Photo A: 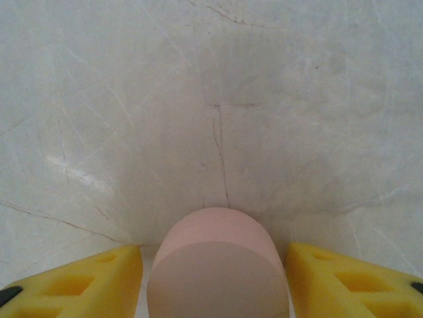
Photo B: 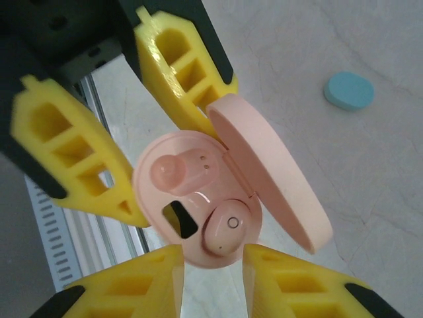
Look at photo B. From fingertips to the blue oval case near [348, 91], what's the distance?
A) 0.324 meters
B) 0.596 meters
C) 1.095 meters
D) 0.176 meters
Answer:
A
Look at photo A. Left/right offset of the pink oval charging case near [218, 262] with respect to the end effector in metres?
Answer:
right 0.001 meters
